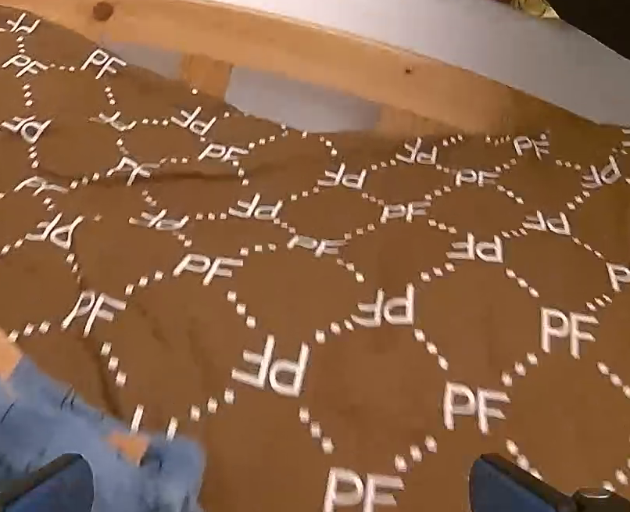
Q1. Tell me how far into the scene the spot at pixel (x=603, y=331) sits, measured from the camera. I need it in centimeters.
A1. Approximately 29 centimeters.

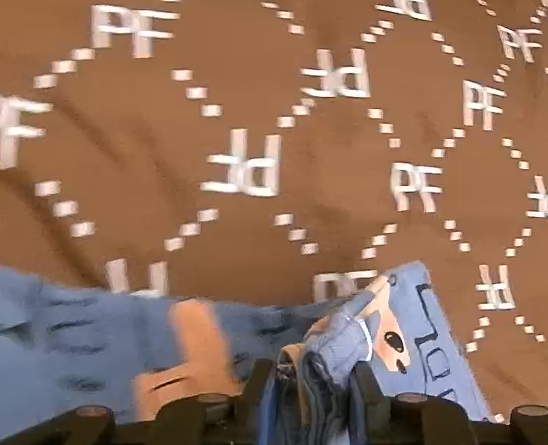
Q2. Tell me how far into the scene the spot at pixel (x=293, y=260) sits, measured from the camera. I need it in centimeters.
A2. Approximately 23 centimeters.

